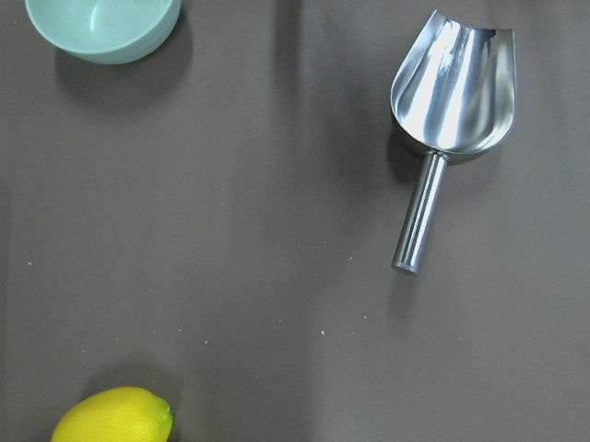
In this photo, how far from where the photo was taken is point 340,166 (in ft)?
1.223

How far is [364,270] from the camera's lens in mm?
356

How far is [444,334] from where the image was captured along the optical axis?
1.126ft

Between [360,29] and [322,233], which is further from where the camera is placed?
[360,29]

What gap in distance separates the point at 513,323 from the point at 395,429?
12.6cm

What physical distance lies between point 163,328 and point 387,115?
267mm

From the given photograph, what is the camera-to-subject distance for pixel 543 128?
365 mm

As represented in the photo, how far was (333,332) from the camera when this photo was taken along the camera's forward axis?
349 millimetres

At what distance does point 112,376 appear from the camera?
35.6cm

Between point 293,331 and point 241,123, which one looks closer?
point 293,331

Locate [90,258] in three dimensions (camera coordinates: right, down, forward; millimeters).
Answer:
(-180, 34, 375)

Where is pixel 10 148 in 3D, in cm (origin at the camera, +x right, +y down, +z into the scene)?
(-26.7, -6.7, 39.8)

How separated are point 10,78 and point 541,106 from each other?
1.615 ft

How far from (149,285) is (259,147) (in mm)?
154

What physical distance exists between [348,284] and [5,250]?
306mm

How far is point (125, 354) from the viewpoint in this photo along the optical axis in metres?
0.359

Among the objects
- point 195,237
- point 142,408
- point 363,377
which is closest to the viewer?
point 142,408

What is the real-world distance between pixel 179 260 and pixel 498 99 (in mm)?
296

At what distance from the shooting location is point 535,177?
1.177ft

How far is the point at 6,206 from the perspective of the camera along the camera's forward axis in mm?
388

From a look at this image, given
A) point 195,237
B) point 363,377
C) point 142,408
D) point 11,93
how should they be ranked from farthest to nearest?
1. point 11,93
2. point 195,237
3. point 363,377
4. point 142,408

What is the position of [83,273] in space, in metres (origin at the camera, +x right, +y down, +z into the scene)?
(-0.186, 0.047, 0.373)

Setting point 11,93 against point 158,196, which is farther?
point 11,93
